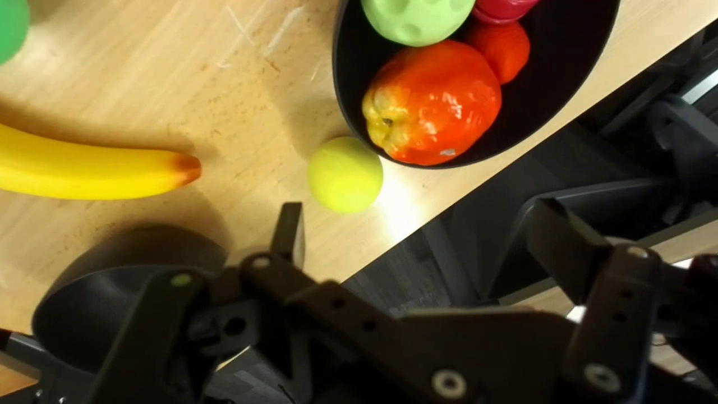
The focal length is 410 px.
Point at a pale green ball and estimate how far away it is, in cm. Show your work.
Pixel: (418, 19)
Endpoints: (369, 23), (462, 23)
Size in the image = 462 - 369 = 93 px
Physical size ≈ 5.3 cm
Depth = focal length × physical size / size in the image = 410 × 5.3 / 93 = 23.4 cm
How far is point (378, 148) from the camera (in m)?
0.268
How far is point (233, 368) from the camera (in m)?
2.240
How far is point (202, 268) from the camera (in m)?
0.310
